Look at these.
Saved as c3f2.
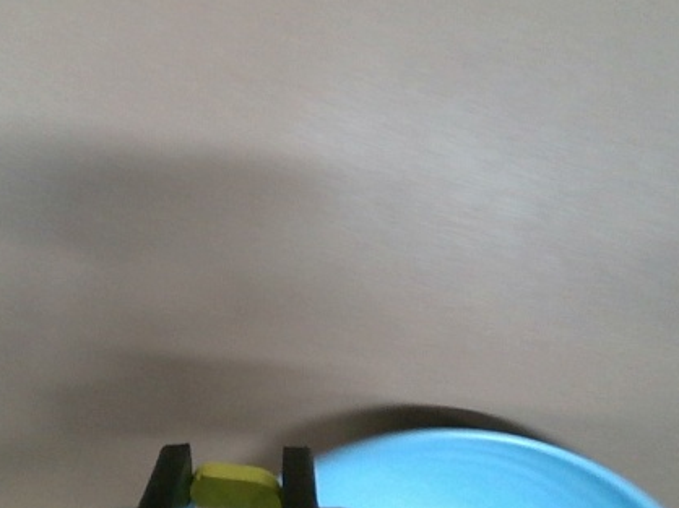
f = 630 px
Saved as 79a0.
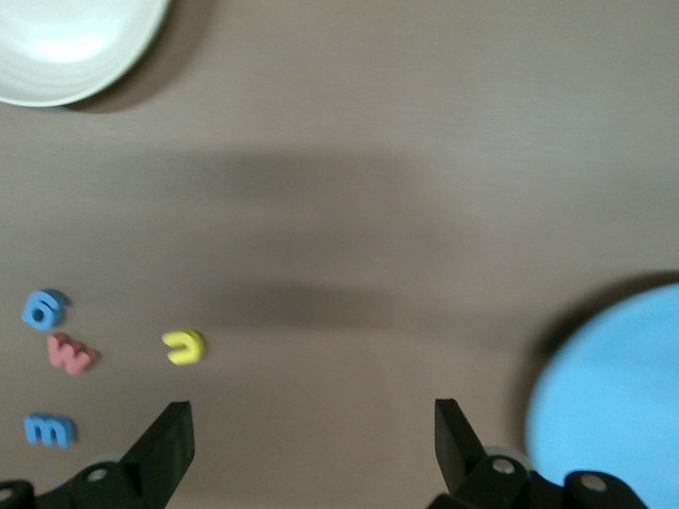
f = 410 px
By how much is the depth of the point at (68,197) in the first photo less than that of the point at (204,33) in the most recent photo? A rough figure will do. 3 centimetres
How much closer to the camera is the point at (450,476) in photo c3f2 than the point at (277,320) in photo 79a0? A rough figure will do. 6 centimetres
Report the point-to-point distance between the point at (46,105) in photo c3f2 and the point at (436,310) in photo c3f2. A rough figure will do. 16 centimetres
